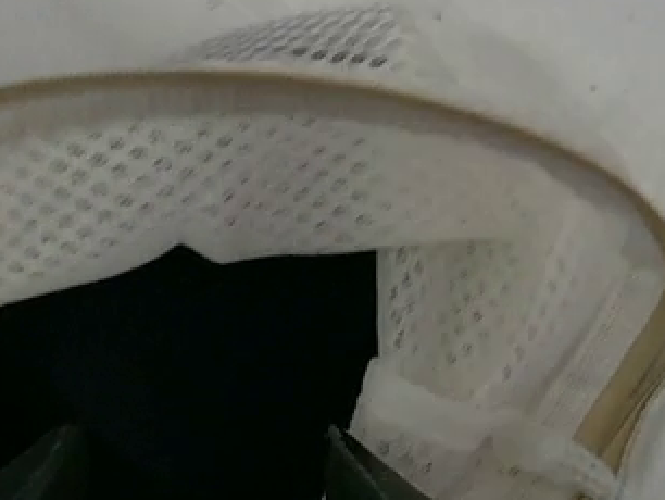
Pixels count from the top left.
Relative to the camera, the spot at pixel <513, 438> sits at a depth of 20.1 centimeters.
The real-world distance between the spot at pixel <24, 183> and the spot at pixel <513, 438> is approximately 12.2 centimeters.
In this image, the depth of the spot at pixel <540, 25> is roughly 23.8 centimeters.
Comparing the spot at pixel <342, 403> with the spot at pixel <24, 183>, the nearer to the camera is the spot at pixel <24, 183>.
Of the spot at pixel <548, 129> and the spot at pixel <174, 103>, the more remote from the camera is the spot at pixel <548, 129>.
